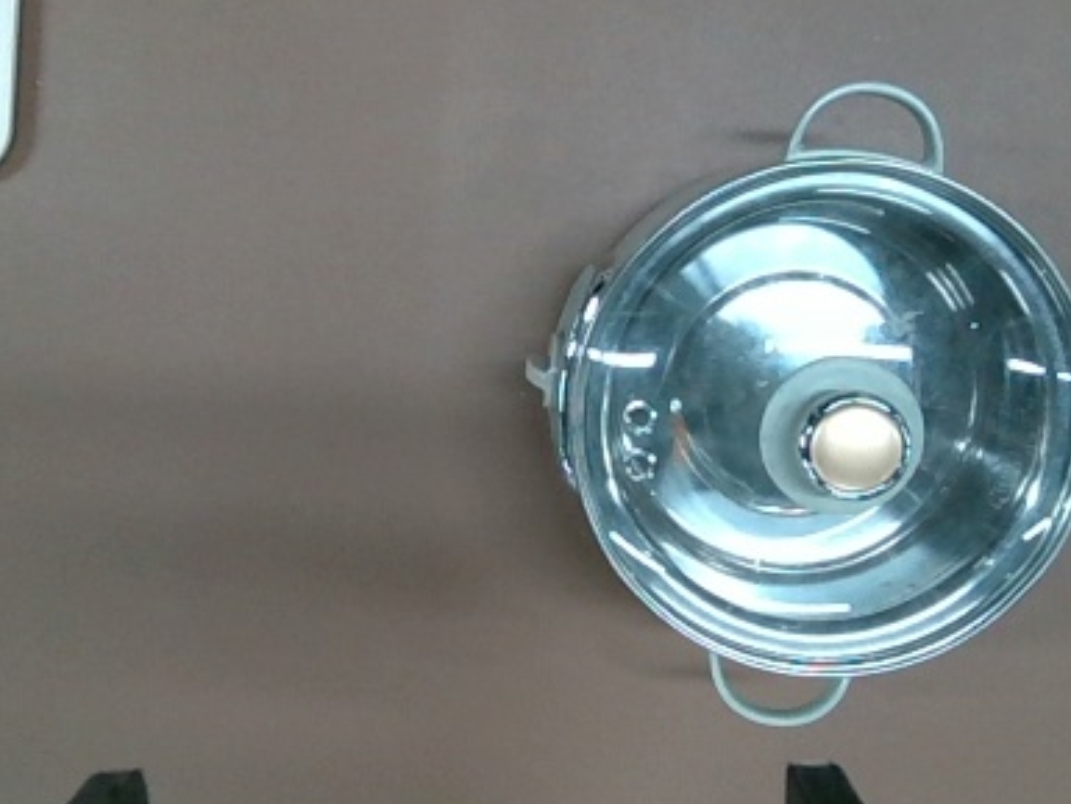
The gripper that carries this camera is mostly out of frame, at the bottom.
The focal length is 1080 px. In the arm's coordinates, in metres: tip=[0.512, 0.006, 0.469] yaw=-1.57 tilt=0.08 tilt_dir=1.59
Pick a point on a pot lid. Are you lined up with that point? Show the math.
Pot lid: pixel (827, 404)
Going straight down, the gripper lands at: (569, 434)
Offset right in the picture: about 0.109 m
Offset up in the picture: about 0.021 m
Picture right, in the arm's axes = (cos(yaw), sin(yaw)) = (cos(-1.57), sin(-1.57)) = (0.001, -1.000)
Picture up, in the arm's axes = (-sin(yaw), cos(yaw)) = (1.000, 0.001)
Move = offset right * picture right + offset up * picture up = 0.109 * (0.001, -1.000) + 0.021 * (1.000, 0.001) = (0.021, -0.109) m
New position = tip + move = (0.512, 0.006) + (0.021, -0.109) = (0.533, -0.103) m
Length of the move = sqrt(0.021^2 + (-0.109)^2) = 0.111 m
Lined up (within 0.02 m)? 0.111 >= 0.02, so no
